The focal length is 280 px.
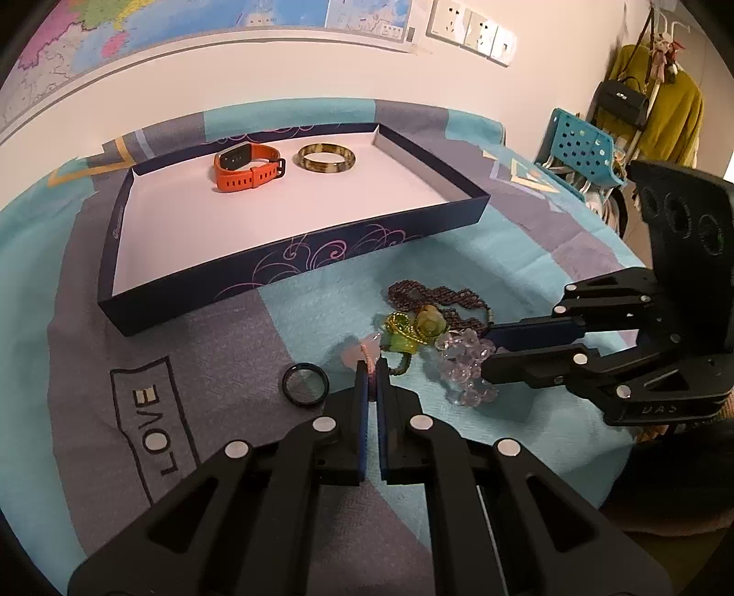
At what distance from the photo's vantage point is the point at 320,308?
158mm

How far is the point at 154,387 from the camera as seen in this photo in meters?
0.107

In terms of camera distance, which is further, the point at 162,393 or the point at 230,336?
the point at 230,336

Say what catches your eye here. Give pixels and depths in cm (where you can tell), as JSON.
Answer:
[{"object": "dark blue tray", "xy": [294, 271], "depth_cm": 16.6}, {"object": "black ring", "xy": [305, 378]}, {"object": "orange watch", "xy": [246, 168]}, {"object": "mottled bangle", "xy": [327, 158]}, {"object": "table", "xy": [230, 349], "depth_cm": 13.1}]

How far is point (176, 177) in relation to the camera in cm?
21.6

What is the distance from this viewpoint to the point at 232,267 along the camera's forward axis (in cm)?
13.5

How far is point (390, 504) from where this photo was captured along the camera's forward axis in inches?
3.86

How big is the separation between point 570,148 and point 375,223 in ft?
2.886

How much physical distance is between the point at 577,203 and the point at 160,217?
1.945 ft

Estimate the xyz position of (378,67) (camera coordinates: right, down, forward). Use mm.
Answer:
(14, -355, 332)

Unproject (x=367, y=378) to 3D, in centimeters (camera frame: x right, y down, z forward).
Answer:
(-0.1, 3.3, 11.0)

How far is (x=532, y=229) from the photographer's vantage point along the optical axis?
0.891ft

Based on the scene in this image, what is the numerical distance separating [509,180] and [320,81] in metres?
0.309

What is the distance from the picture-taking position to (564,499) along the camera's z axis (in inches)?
1.62

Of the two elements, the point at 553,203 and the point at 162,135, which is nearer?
the point at 162,135

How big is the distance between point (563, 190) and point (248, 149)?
511mm

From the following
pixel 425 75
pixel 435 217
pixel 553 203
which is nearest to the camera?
pixel 435 217

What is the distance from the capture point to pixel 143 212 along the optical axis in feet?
0.592
